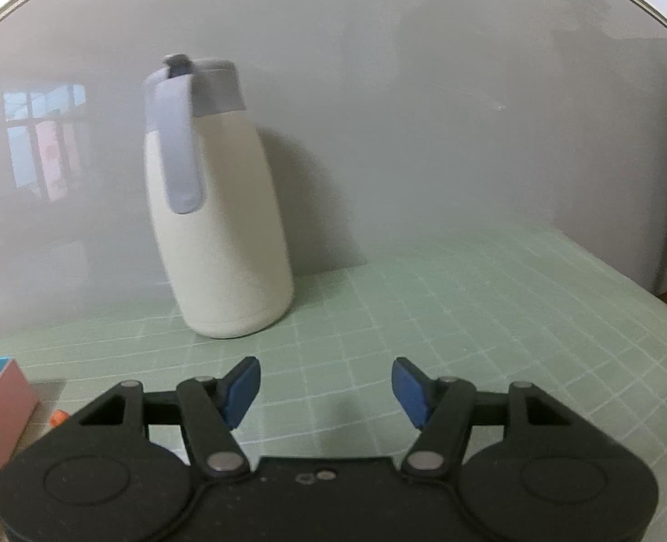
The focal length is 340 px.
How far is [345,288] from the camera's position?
388 mm

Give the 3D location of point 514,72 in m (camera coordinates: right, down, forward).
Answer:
(0.264, -0.291, 0.380)

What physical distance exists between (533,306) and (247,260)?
0.938 ft

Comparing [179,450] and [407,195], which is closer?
[179,450]

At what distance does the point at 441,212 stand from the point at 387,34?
25.0 centimetres

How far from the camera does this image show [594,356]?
220 millimetres

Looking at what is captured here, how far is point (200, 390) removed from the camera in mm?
86

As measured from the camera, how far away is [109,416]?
0.070m

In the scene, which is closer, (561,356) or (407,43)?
(561,356)

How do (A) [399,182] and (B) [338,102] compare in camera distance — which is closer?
(B) [338,102]

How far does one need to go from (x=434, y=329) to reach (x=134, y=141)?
405mm

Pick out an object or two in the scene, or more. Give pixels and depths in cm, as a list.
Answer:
- green gridded mat [471, 320]: 30.1 cm

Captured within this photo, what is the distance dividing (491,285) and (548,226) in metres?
0.245

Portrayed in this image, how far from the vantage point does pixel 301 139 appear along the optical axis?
38.3cm

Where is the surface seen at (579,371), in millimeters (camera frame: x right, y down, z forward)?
(198, 78, 211)

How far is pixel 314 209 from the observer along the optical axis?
418 millimetres

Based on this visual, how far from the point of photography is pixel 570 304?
0.966ft

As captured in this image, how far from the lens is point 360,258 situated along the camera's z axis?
0.452 meters
